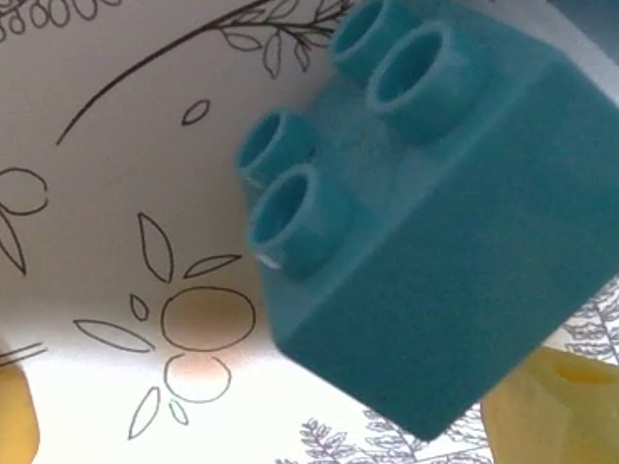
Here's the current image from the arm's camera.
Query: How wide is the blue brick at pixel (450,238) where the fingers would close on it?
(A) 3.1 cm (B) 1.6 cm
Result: A
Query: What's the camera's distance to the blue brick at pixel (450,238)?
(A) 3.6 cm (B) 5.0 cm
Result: B
